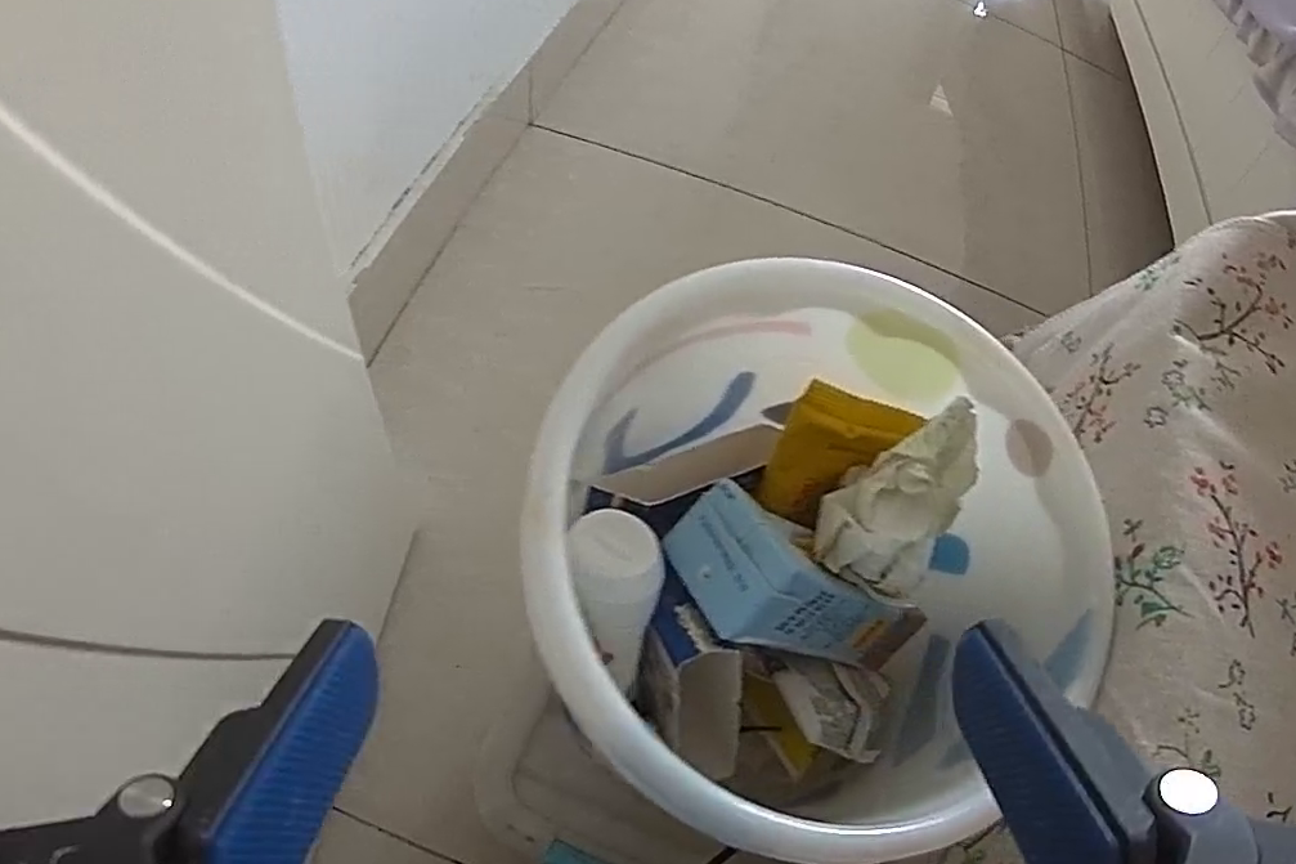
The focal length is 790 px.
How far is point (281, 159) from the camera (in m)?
0.21
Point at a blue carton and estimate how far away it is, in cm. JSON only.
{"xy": [759, 576], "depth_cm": 25.0}
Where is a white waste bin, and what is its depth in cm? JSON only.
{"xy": [642, 770], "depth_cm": 17.9}
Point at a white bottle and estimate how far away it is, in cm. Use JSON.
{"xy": [613, 562], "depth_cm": 26.1}
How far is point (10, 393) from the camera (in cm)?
11.9
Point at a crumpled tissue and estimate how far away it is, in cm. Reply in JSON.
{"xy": [900, 498], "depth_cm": 26.5}
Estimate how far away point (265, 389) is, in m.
0.24
